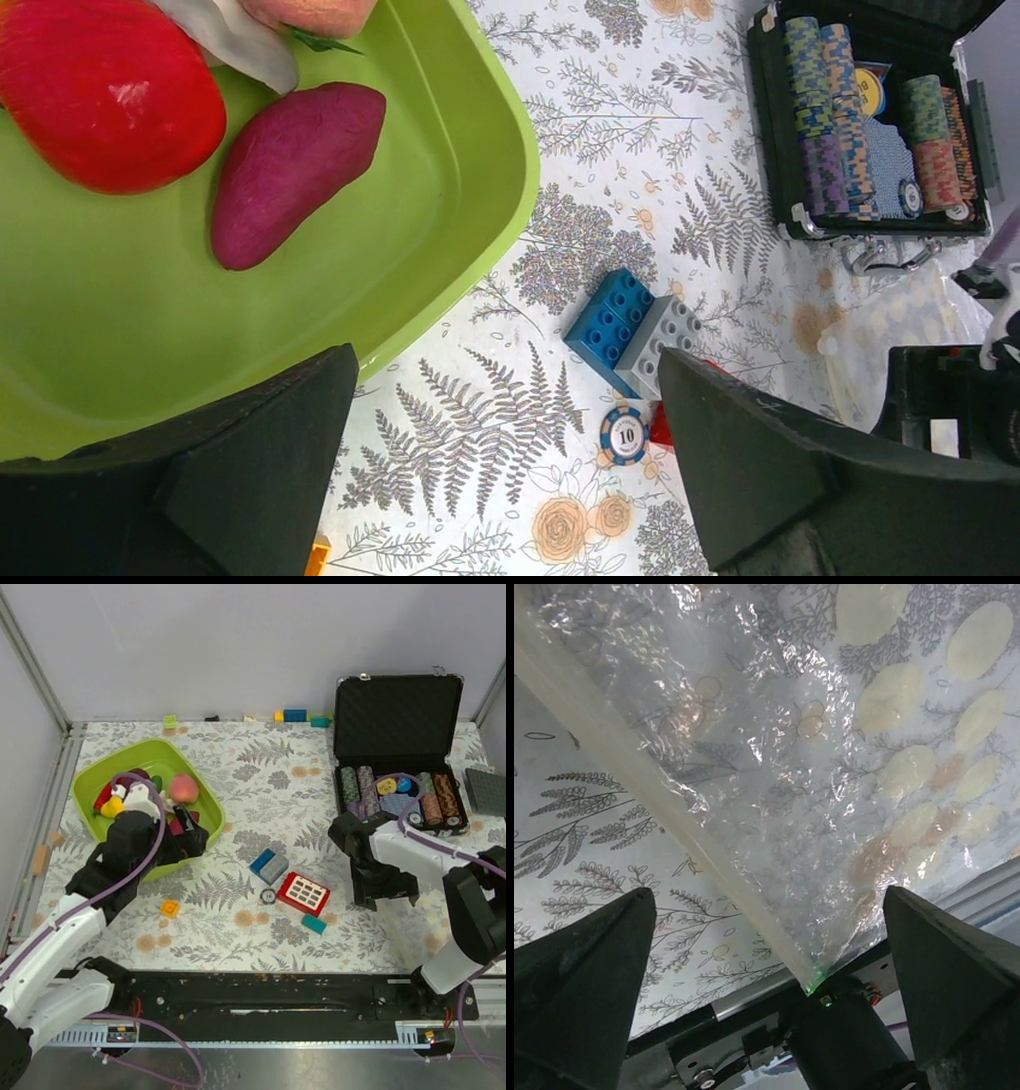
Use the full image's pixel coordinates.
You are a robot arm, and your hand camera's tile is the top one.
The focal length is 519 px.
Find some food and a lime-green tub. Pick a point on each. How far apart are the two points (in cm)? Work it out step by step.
Food: pixel (296, 167), depth ≈ 23.9 cm
Lime-green tub: pixel (482, 157), depth ≈ 28.5 cm
Gap across the image ≈ 8.6 cm
Depth gap = 28.5 − 23.9 = 4.6 cm
Total distance = √(gap across the image² + depth gap²) = √(8.6² + 4.6²) = 9.8 cm
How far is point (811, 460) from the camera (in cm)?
7.3
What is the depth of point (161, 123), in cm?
20.3
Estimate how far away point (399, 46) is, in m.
0.288
